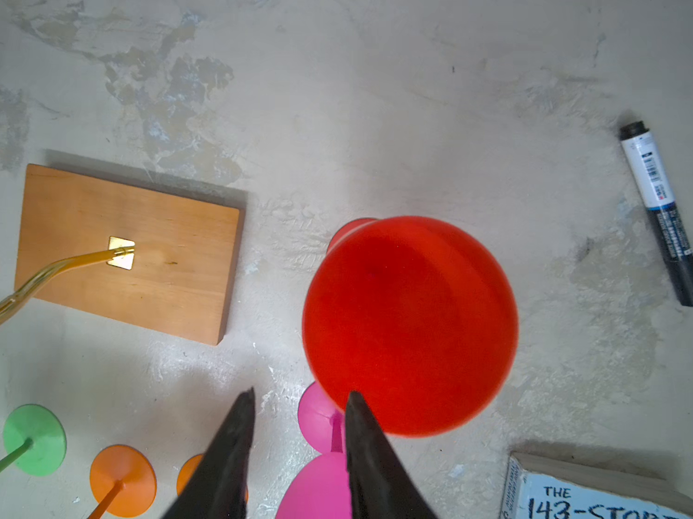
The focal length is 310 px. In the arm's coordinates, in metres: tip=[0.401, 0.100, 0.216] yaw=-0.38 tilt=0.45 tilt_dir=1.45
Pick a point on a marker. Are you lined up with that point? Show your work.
Marker: pixel (641, 150)
Where the gripper would land: (306, 365)
Gap right in the image ≈ 0.248 m
Gap up in the image ≈ 0.107 m
Image right, in the arm's axes = (cos(yaw), sin(yaw)) = (cos(-0.38), sin(-0.38)) = (0.929, -0.371)
Image up, in the arm's axes = (-sin(yaw), cos(yaw)) = (0.371, 0.929)
Move = gap right * image right + gap up * image up = 0.248 * (0.929, -0.371) + 0.107 * (0.371, 0.929) = (0.270, 0.007) m
Target = tip + move = (0.401, 0.100) + (0.270, 0.007) = (0.671, 0.107) m
Distance to move = sqrt(0.270^2 + 0.007^2) = 0.270 m
Lined up (within 0.02 m)? 0.270 >= 0.02, so no
